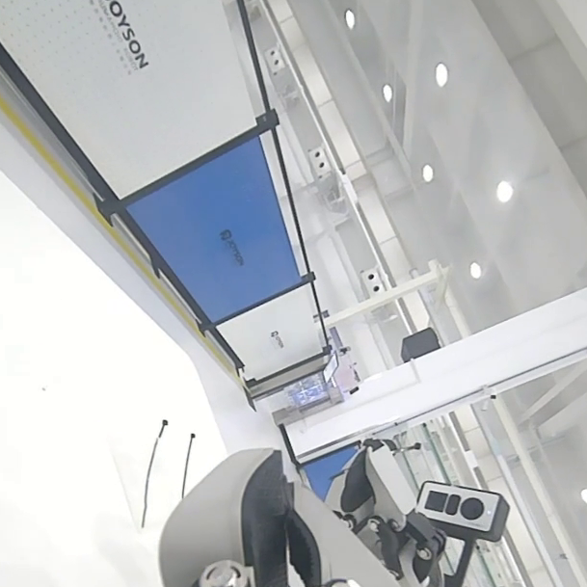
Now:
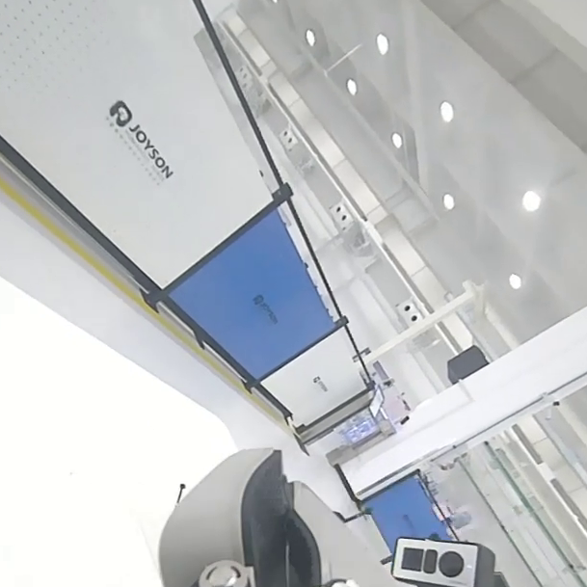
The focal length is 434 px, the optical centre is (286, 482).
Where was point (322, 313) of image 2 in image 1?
[290, 264]
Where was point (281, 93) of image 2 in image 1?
[274, 3]
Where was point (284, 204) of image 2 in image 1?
[268, 133]
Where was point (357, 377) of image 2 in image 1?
[315, 338]
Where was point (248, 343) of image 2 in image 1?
[208, 281]
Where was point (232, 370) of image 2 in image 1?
[187, 307]
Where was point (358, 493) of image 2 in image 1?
[298, 457]
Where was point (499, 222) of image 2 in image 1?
[471, 206]
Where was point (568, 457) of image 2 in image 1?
[493, 448]
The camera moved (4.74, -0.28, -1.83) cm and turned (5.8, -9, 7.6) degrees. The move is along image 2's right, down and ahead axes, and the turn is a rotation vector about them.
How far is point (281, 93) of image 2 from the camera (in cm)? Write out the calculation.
In image 1: (274, 3)
Lens distortion: too large to triangulate
Estimated depth ≈ 523.1 cm
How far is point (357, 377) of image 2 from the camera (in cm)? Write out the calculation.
In image 1: (315, 338)
Lens distortion: small
Corrected for the turn = (315, 338) rotated by (-5.8, 9, -7.6) degrees = (366, 376)
Shift in x = 366 - 357 = 9 px, too small to triangulate
Estimated depth ≈ 347.0 cm
